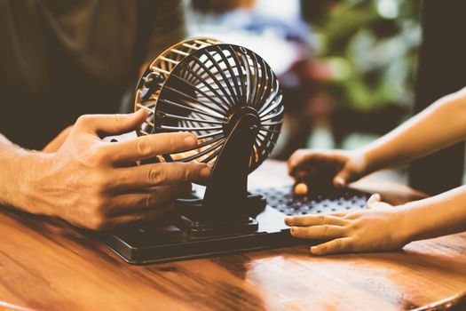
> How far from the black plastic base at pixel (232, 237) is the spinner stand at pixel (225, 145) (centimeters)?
9.6
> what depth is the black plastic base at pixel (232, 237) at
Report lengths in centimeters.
91.1
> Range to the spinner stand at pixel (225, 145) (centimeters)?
89.8
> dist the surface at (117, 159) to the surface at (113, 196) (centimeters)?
4.1
